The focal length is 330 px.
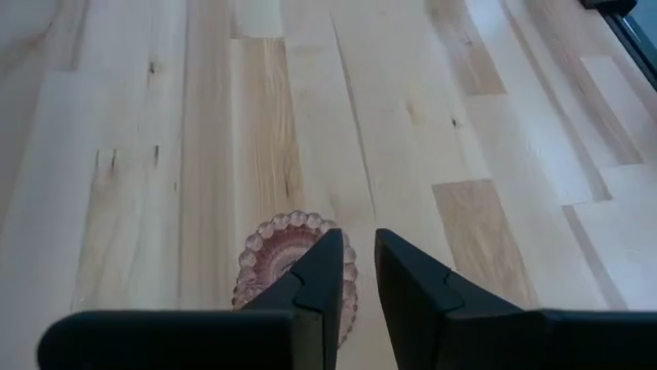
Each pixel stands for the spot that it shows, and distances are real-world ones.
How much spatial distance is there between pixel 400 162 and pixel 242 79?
0.449 feet

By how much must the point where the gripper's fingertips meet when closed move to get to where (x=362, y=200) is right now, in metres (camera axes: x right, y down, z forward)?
(0.011, -0.011, 0.113)

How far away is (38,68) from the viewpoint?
24.5 cm

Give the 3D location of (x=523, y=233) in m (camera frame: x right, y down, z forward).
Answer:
(0.129, 0.030, 0.222)

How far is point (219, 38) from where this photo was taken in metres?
0.273

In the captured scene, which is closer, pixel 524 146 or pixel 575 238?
pixel 575 238

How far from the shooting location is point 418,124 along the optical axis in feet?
0.831

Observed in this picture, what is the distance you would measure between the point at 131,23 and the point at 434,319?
32.3 centimetres

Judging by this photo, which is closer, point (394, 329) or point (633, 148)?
point (394, 329)

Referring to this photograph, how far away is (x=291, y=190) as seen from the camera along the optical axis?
0.221 meters

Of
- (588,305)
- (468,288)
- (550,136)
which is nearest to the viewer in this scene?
(468,288)

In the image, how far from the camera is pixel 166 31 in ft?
0.891

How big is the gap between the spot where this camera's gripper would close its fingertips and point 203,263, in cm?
12.4

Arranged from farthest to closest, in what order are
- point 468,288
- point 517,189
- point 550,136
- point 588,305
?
point 550,136, point 517,189, point 588,305, point 468,288

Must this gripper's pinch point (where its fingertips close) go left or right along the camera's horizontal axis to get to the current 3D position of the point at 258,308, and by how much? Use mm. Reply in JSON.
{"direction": "left", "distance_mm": 23}

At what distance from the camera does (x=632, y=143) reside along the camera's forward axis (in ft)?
0.869

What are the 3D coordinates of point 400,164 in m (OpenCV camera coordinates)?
(0.050, -0.017, 0.237)

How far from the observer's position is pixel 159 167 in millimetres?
220

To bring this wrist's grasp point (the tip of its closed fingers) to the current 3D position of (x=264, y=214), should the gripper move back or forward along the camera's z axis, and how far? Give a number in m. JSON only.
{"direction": "forward", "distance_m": 0.103}

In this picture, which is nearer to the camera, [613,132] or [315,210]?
[315,210]

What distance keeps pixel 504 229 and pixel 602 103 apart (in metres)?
0.163

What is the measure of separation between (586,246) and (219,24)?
32.7 centimetres

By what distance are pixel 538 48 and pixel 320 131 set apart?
0.737 feet

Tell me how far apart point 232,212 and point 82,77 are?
160mm

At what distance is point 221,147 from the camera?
0.755 feet

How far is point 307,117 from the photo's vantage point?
24.7 cm

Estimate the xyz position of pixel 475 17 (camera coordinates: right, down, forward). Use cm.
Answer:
(13.8, -16.2, 31.4)
